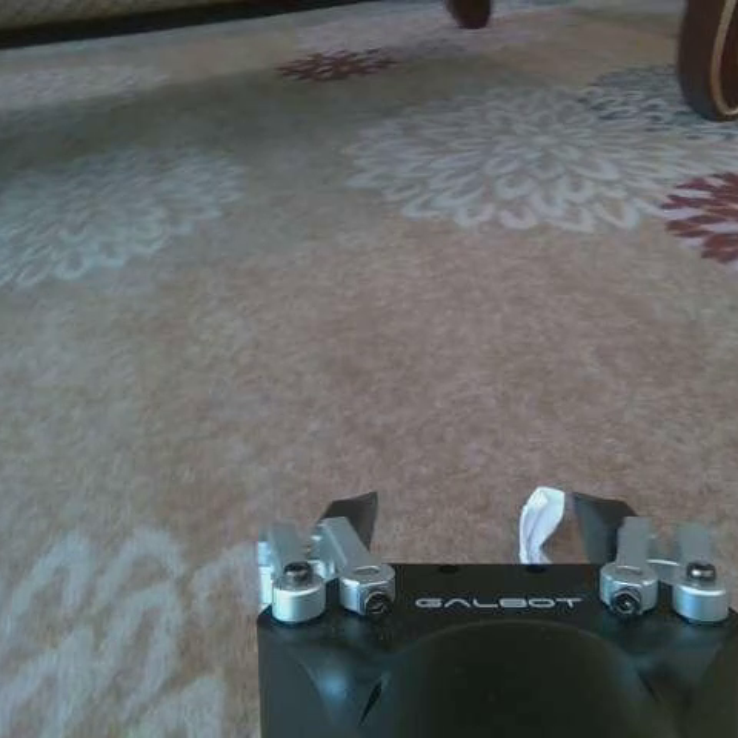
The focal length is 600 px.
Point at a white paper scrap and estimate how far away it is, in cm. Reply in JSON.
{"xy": [543, 525], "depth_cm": 29.7}
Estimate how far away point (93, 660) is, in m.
0.262
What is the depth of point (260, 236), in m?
0.572
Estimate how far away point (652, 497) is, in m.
0.317
